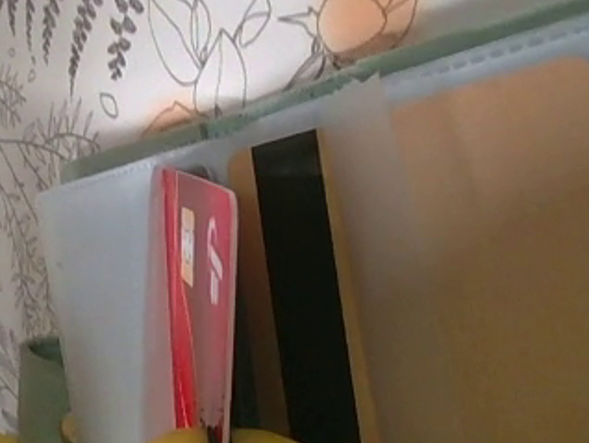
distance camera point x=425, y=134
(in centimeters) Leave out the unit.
8.6
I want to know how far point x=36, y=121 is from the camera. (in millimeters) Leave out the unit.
193
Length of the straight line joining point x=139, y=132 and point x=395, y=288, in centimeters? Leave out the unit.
8.1
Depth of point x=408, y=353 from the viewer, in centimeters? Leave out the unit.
9.2
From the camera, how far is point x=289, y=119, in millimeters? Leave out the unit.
103
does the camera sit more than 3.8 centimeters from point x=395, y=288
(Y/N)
Y.
